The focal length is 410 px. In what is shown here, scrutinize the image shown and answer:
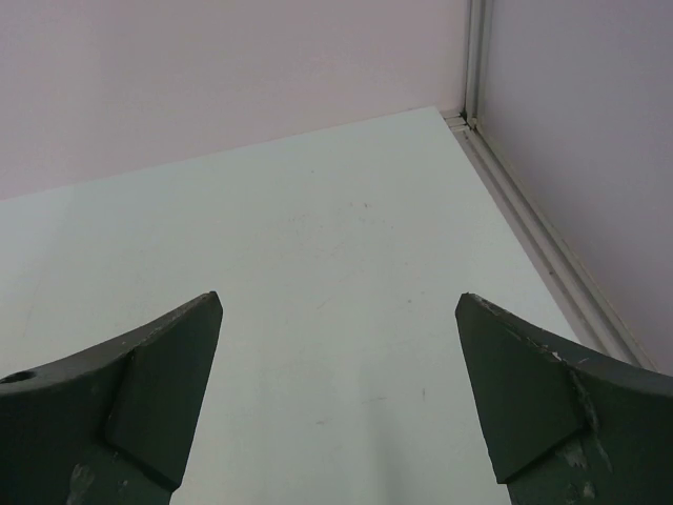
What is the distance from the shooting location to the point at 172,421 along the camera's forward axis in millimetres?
108

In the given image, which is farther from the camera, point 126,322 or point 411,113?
point 411,113

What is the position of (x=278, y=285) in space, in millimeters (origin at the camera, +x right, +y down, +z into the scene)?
(-80, 38, 520)

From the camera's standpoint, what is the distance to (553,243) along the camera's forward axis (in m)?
0.528

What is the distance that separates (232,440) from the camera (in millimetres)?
396

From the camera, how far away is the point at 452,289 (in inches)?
18.80

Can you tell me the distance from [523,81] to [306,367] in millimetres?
491

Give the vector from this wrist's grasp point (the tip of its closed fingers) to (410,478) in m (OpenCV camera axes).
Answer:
(0.061, 0.176, 0.203)

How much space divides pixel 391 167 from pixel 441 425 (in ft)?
1.307

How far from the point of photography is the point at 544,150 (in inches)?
22.01

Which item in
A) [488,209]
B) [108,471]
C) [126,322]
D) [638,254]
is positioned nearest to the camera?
[108,471]

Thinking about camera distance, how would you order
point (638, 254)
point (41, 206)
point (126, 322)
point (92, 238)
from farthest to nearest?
point (41, 206), point (92, 238), point (126, 322), point (638, 254)

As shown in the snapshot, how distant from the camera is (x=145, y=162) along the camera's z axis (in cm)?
75.2

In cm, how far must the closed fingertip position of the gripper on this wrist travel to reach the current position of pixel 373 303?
33.6

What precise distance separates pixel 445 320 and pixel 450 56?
0.476 m

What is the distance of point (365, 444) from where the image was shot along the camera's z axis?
0.377 meters

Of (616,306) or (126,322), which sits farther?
(126,322)

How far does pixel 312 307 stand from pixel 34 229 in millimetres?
520

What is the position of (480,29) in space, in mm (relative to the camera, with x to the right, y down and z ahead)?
(223, -362, 655)

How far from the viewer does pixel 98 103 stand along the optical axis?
26.18 inches

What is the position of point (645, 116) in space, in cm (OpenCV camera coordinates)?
(28.4, -13.0, 37.9)

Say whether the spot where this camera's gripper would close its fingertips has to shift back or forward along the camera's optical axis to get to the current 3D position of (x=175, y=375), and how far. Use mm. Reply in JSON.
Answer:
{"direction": "back", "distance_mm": 40}

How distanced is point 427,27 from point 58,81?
1.922 feet

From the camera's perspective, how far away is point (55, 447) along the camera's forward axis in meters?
0.064

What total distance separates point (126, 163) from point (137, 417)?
77.4 cm

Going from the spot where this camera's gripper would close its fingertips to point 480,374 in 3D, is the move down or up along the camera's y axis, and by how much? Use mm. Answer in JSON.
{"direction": "down", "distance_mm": 20}
